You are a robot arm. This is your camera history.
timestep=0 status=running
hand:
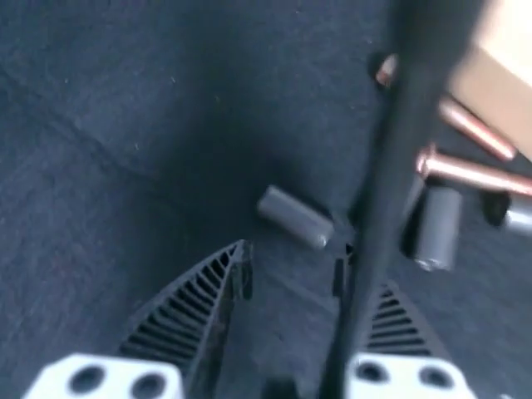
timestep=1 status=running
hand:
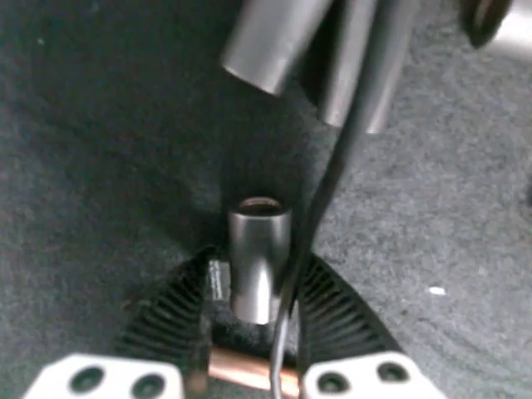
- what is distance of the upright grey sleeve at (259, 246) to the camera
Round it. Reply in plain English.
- The picture puts the upright grey sleeve at (259, 246) at a depth of 11 cm.
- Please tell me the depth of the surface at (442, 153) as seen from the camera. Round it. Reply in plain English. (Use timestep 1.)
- The surface at (442, 153) lies at roughly 13 cm from the camera.
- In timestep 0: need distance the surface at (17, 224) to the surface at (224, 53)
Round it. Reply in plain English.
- The distance of the surface at (17, 224) from the surface at (224, 53) is about 17 cm.
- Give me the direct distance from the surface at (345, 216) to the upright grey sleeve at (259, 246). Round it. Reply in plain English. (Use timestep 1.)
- The vector from the surface at (345, 216) to the upright grey sleeve at (259, 246) has a length of 4 cm.
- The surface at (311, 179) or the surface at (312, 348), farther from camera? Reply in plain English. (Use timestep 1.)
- In terms of distance to the camera, between the surface at (311, 179) and the surface at (312, 348) the larger belongs to the surface at (311, 179).
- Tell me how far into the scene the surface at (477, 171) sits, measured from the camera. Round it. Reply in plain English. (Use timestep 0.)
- The camera sees the surface at (477, 171) at a depth of 19 cm.
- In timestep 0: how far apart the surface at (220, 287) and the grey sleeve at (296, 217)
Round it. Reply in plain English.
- The distance of the surface at (220, 287) from the grey sleeve at (296, 217) is about 9 cm.
